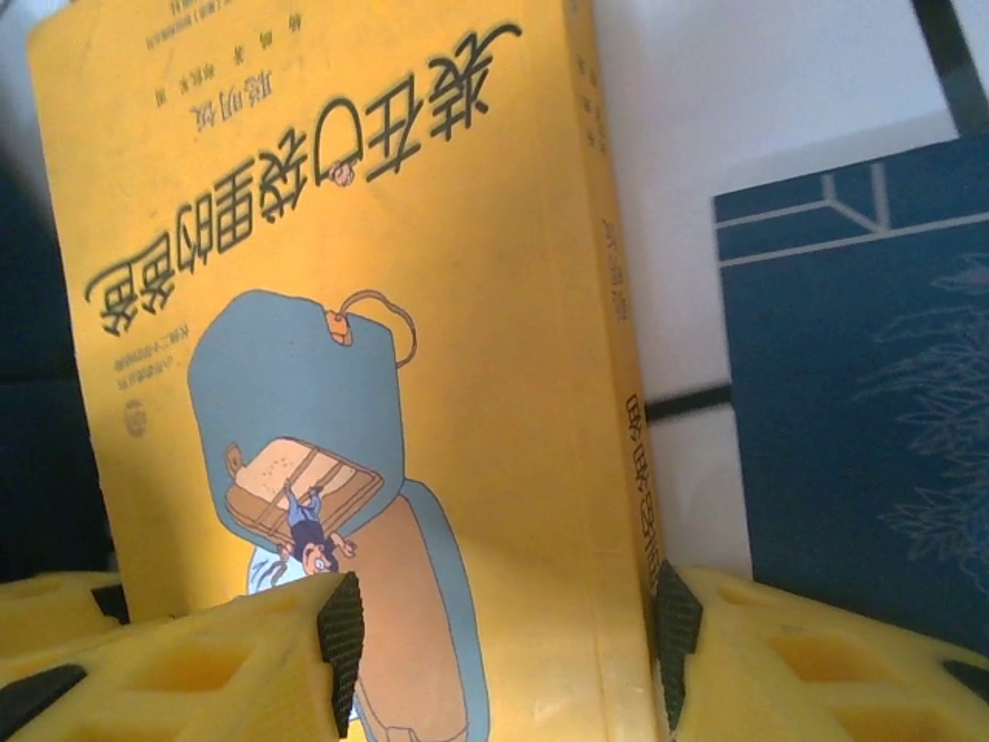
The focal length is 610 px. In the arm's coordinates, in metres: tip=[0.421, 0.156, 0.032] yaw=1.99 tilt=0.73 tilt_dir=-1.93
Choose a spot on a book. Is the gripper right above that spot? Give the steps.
Book: at (337, 217)
Spot straight below the gripper: (520, 595)
Gap right in the picture ≈ -0.032 m
Gap up in the picture ≈ 0.065 m
Picture right, in the arm's axes = (cos(yaw), sin(yaw)) = (cos(1.99), sin(1.99)) = (-0.407, 0.913)
Picture up, in the arm's axes = (-sin(yaw), cos(yaw)) = (-0.913, -0.407)
Move = gap right × picture right + gap up × picture up = -0.032 × (-0.407, 0.913) + 0.065 × (-0.913, -0.407) = (-0.046, -0.056) m
Goal = tip + move = (0.421, 0.156) + (-0.046, -0.056) = (0.375, 0.100) m
Length of the move = √((-0.046)² + (-0.056)²) = 0.072 m
Lined up (within 0.02 m)? 0.072 ≥ 0.02, so no
